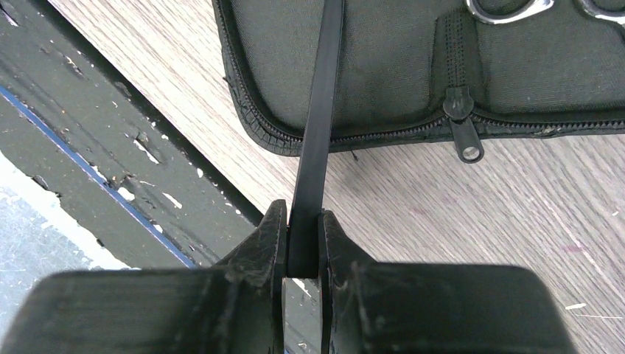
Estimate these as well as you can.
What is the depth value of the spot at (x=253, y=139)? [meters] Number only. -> 0.165
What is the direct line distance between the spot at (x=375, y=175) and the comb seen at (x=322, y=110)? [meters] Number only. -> 0.048
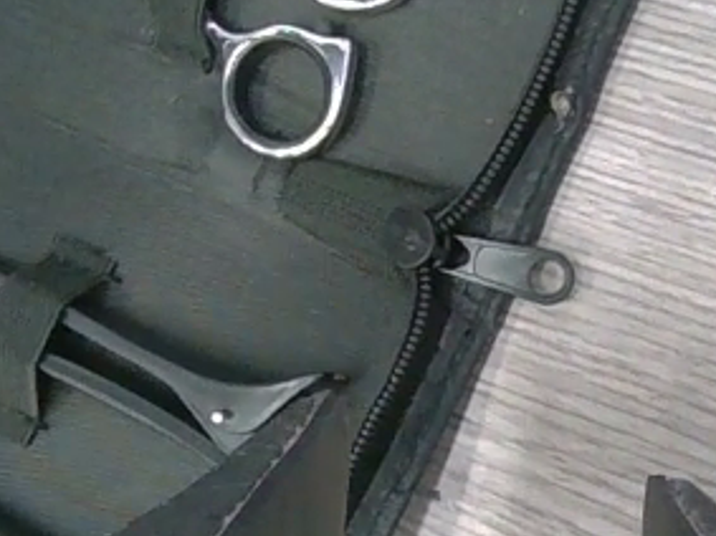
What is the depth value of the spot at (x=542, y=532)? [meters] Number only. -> 0.208
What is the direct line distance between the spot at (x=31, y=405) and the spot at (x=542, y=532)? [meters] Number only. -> 0.109
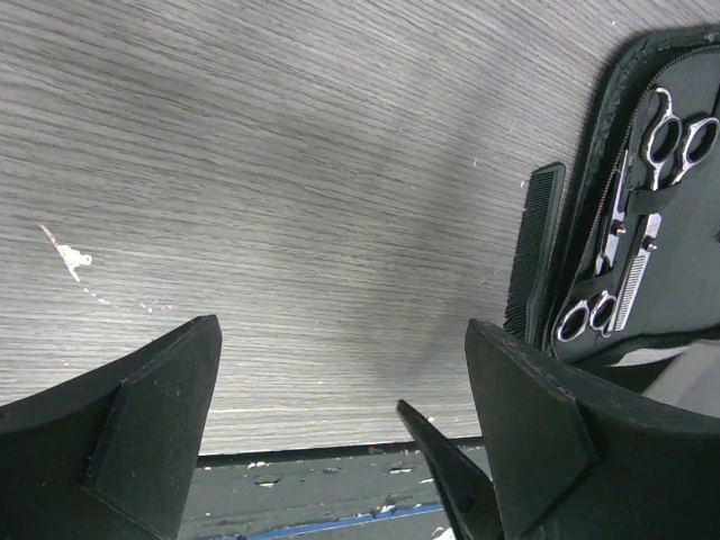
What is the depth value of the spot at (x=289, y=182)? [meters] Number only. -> 0.186
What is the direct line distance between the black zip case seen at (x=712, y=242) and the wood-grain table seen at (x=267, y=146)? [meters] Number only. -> 0.308
